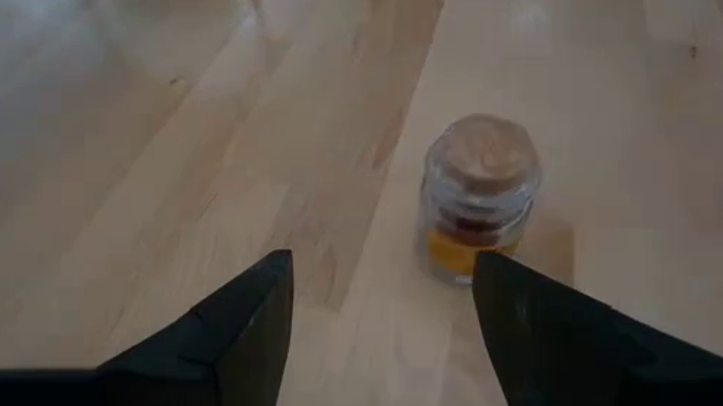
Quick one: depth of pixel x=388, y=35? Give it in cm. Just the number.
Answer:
30.5
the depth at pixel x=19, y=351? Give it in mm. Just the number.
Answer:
182
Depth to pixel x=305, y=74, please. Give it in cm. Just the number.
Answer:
28.4
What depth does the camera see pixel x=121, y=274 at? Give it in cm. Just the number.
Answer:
20.2
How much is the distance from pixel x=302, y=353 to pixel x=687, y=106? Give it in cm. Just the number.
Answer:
23.7
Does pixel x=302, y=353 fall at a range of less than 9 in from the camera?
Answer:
yes
